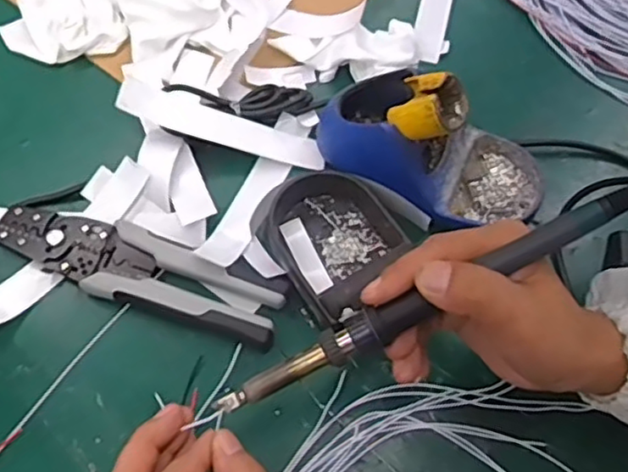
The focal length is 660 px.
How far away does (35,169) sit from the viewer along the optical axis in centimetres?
47.3

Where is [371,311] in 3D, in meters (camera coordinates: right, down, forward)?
(0.028, 0.036, 0.323)

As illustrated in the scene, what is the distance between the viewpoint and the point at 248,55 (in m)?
0.505

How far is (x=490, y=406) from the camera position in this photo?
0.402 metres

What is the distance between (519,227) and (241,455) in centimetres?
17.9

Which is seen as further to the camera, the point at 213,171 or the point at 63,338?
the point at 213,171

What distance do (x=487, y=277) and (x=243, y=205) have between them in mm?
204

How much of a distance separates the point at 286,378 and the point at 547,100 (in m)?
0.317

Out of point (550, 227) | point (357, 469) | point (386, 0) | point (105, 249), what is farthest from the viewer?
point (386, 0)

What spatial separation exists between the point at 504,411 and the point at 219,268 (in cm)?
19.7

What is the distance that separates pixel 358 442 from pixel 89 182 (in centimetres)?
25.1

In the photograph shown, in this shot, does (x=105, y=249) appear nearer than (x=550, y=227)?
No

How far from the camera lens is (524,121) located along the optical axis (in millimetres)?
502

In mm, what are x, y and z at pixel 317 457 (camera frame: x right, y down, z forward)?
(2, 130, 391)

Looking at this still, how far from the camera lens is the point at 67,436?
398 millimetres

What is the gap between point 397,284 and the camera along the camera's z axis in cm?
31.9

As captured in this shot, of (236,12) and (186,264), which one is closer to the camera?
(186,264)

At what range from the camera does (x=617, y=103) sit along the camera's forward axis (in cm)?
50.5

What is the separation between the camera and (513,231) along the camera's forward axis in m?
0.336

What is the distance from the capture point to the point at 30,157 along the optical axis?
48.0 centimetres

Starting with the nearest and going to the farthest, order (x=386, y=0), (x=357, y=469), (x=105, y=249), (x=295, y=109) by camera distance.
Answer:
(x=357, y=469)
(x=105, y=249)
(x=295, y=109)
(x=386, y=0)

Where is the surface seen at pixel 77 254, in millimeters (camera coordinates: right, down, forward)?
(-155, 12, 439)

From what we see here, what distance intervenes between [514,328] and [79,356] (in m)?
0.267
